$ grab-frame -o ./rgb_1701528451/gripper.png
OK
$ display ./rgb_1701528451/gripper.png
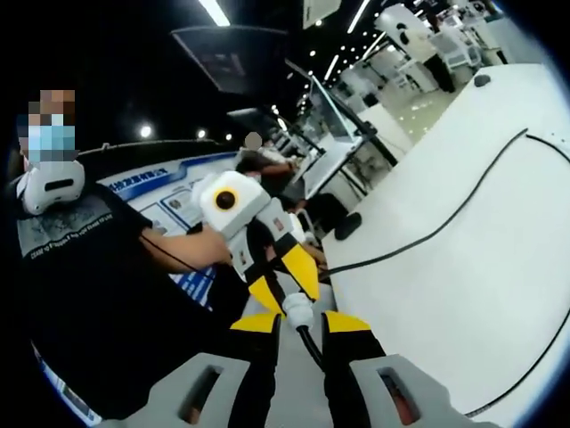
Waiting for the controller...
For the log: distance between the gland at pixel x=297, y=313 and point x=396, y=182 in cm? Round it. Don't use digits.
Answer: fifty-one centimetres
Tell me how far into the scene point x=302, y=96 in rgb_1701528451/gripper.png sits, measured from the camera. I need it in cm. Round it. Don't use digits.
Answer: four hundred twenty-eight centimetres
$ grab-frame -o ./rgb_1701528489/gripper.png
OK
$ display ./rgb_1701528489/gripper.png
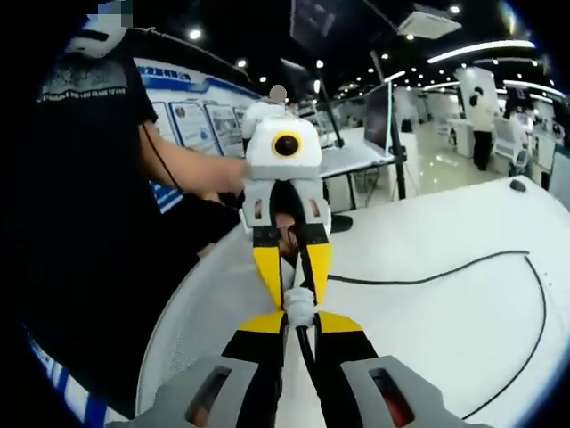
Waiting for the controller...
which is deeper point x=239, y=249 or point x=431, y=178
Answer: point x=431, y=178
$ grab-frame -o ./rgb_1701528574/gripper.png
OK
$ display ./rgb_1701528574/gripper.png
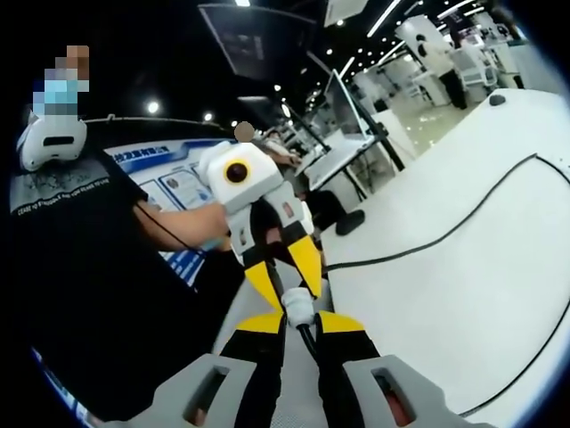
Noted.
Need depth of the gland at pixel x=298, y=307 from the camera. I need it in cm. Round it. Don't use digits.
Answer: eleven centimetres
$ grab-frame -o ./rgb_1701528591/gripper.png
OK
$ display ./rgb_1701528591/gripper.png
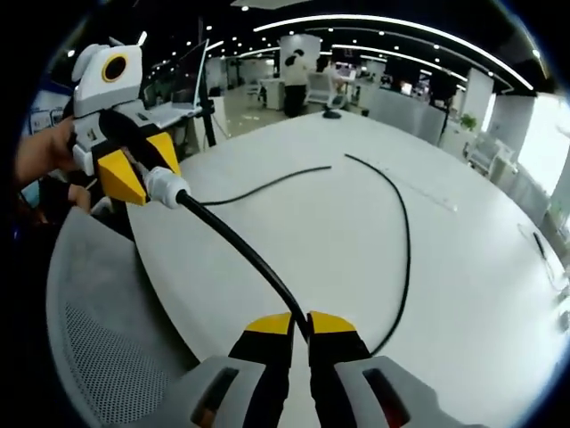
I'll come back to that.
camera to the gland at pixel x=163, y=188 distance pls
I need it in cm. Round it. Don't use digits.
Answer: nine centimetres
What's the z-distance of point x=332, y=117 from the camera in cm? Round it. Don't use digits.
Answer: eighty-four centimetres
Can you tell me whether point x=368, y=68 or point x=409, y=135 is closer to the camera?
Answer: point x=409, y=135
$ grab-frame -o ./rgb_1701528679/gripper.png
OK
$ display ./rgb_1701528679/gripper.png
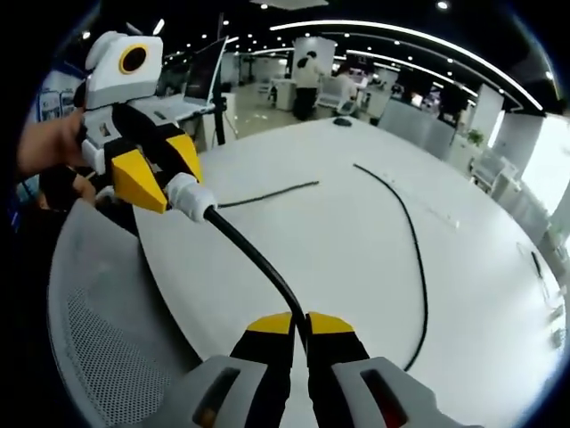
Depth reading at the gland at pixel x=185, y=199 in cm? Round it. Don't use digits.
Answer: nine centimetres
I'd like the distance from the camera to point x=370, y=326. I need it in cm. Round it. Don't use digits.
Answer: twenty-two centimetres
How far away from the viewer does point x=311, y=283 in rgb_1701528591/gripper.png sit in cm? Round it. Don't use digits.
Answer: twenty-five centimetres
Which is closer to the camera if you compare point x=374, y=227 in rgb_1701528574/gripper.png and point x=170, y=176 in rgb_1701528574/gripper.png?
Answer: point x=374, y=227 in rgb_1701528574/gripper.png
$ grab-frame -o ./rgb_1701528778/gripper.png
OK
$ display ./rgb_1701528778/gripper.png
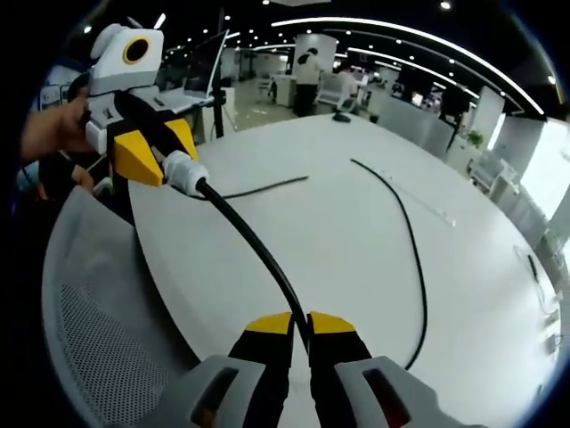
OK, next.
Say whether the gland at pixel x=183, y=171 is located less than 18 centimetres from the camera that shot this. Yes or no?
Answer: yes
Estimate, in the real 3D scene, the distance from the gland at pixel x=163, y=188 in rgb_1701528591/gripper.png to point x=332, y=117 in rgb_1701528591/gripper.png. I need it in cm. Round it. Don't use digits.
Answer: ninety-five centimetres
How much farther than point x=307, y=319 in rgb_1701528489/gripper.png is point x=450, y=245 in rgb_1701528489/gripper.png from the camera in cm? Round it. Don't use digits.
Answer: twenty-two centimetres
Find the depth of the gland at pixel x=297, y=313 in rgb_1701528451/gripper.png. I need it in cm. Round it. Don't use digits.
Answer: eleven centimetres
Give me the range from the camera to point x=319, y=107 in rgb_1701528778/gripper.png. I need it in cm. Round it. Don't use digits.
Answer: three hundred centimetres
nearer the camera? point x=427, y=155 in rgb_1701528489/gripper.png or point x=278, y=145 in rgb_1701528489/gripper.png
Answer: point x=278, y=145 in rgb_1701528489/gripper.png
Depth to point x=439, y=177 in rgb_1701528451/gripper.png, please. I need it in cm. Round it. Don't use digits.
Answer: thirty-three centimetres
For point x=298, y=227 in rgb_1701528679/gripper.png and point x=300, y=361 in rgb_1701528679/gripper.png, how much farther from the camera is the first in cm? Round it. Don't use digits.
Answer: sixteen centimetres
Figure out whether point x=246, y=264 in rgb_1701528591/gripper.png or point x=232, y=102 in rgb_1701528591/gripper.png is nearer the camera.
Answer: point x=246, y=264 in rgb_1701528591/gripper.png
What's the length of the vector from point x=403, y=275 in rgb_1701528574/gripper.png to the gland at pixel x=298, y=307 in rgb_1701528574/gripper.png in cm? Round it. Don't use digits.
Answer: twenty-six centimetres
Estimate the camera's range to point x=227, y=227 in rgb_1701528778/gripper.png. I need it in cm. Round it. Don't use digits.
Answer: thirty-one centimetres
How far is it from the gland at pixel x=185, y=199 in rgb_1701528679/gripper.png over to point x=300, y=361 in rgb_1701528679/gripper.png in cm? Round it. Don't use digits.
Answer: twenty-two centimetres
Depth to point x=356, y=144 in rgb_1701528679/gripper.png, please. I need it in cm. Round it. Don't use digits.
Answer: sixty-nine centimetres
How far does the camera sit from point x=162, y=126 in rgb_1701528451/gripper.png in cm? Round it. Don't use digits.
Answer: one hundred eighty-one centimetres
